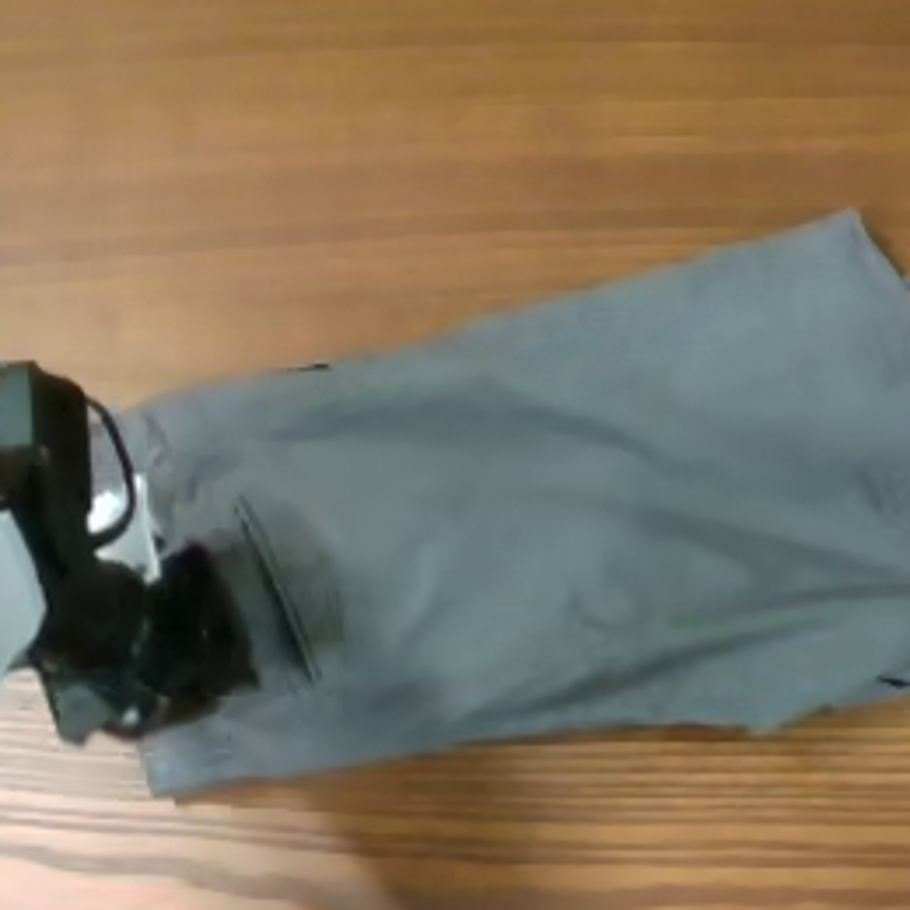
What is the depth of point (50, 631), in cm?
69.1
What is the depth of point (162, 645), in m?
0.760
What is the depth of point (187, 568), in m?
0.789
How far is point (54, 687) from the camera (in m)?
0.788
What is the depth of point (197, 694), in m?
0.787
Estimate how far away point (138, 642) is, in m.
0.742
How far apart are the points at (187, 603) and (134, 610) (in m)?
0.046
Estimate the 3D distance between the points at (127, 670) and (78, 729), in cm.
5.4
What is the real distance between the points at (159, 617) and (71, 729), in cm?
7.6
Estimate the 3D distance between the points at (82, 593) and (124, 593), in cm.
3.3
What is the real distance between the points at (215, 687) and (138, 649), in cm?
5.4
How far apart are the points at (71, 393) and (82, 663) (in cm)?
12.4
